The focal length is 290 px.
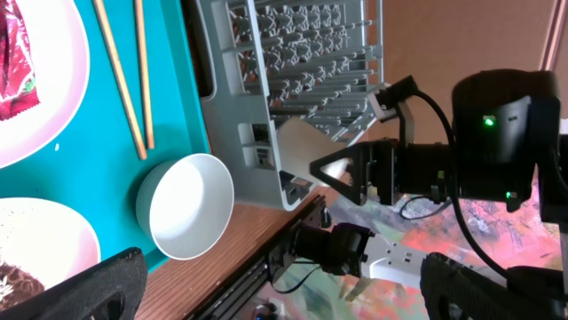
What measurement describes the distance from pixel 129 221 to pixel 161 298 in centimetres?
11.5

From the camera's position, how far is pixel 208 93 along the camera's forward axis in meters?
0.36

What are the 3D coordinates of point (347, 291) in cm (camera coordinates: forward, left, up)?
(126.3, -27.3, -57.2)

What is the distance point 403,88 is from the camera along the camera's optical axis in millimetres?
306

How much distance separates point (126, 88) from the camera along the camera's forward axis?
0.28 meters

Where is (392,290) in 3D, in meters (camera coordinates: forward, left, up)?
(1.155, -0.433, -0.521)

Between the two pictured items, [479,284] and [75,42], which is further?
[75,42]

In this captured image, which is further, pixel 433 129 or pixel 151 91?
pixel 433 129

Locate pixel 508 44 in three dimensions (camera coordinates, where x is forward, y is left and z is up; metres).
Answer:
(0.719, -0.564, 0.292)

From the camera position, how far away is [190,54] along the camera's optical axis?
0.34 m

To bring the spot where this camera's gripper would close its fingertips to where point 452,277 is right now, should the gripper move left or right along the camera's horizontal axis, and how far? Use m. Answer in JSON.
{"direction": "right", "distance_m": 0.047}

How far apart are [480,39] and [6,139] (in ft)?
3.09

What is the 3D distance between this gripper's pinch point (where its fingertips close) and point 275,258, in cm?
45.1

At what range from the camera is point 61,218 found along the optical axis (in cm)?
22.9

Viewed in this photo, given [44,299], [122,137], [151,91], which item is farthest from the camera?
[151,91]

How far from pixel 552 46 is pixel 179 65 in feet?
2.79

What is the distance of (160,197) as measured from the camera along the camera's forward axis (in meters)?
0.33

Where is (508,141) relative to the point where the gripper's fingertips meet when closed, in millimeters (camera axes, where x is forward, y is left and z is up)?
(136, -182, 49)

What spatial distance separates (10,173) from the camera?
0.22 m

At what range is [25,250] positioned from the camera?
0.731ft

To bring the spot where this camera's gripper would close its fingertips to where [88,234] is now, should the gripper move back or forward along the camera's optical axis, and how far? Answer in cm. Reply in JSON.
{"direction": "forward", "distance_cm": 15.2}

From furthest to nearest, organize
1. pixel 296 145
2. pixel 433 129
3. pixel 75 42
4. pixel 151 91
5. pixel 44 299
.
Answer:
pixel 433 129
pixel 296 145
pixel 151 91
pixel 75 42
pixel 44 299

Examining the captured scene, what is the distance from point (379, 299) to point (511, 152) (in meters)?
1.14

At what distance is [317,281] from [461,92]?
1.26 m

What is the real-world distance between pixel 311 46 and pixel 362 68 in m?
0.20

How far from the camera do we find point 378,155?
295 mm
